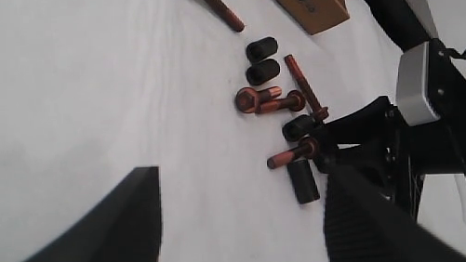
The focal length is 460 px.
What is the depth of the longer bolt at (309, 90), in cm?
46.0
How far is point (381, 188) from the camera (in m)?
0.369
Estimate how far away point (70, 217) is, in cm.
20.8
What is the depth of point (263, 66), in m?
0.385
